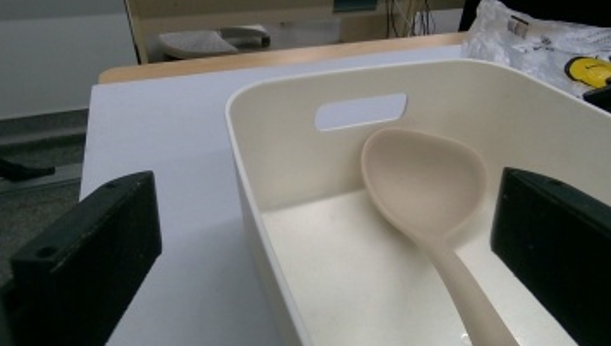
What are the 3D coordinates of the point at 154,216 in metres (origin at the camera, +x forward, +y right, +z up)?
(0.092, -0.038, -0.011)

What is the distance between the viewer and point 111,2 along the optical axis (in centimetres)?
116.7

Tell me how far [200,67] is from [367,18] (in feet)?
4.367

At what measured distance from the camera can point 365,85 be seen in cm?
24.3

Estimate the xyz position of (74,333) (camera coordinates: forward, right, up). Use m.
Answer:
(0.062, -0.040, -0.028)

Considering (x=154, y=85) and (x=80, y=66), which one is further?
(x=80, y=66)

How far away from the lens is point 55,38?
3.823 feet

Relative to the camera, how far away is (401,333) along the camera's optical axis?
20.4cm

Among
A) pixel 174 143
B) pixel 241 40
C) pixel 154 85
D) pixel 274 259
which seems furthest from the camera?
pixel 241 40

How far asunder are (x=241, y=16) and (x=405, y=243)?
4.494 feet

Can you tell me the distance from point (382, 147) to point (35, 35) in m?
1.346

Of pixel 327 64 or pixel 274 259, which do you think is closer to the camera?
pixel 274 259

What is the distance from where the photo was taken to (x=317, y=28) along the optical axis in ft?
6.789

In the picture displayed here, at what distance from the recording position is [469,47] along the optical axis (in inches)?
20.70

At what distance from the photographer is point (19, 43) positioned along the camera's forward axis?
3.722 feet

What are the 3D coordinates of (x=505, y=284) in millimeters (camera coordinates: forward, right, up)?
(232, 120, -67)

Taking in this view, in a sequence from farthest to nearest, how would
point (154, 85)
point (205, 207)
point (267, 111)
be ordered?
point (154, 85) → point (205, 207) → point (267, 111)

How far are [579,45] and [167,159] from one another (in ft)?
1.778

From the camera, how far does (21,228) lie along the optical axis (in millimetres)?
981

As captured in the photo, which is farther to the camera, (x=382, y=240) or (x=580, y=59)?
(x=580, y=59)

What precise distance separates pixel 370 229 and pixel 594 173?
132 mm

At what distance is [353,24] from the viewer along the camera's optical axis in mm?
1649

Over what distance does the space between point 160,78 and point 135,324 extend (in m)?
0.302
